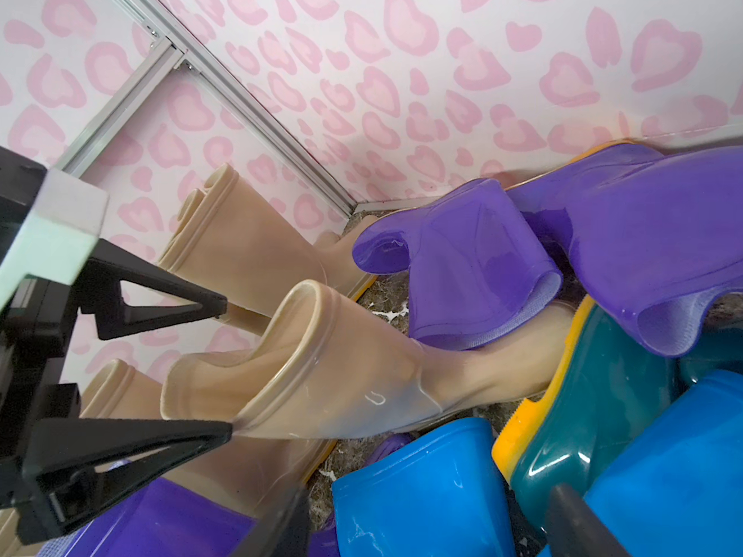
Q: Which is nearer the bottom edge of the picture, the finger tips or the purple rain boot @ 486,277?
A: The finger tips are closer to the bottom edge than the purple rain boot @ 486,277.
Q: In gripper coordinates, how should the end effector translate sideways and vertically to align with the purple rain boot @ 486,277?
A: The gripper should go 6.1 centimeters right and 7.4 centimeters down.
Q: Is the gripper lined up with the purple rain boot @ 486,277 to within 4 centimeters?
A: No.
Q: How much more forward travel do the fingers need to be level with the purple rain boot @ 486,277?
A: About 28.7 centimeters along the axis.
